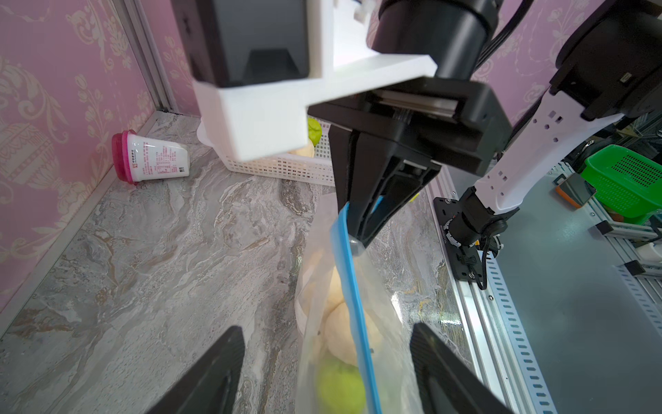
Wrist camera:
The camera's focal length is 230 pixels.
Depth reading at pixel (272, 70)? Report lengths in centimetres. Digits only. 6.1
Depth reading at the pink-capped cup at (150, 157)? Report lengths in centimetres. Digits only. 44.0
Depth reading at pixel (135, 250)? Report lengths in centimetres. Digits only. 40.4
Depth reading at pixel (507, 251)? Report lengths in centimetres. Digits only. 55.1
